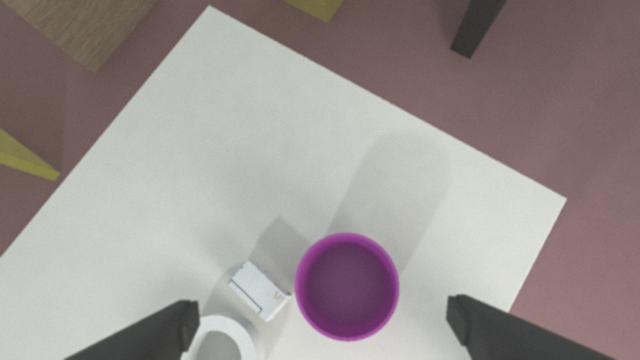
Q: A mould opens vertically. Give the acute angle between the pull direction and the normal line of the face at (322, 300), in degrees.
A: 0
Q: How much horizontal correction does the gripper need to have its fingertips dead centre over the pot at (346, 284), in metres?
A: 0.007
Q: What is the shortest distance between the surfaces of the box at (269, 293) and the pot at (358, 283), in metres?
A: 0.019
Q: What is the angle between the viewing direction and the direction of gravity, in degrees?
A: 16
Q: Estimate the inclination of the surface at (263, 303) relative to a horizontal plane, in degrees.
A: 0
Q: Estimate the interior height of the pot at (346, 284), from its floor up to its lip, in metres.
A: 0.098
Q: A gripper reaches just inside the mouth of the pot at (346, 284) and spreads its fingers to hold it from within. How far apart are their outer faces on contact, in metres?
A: 0.111
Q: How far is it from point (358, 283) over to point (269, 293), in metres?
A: 0.124
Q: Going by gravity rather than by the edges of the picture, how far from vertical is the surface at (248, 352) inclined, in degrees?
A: 89
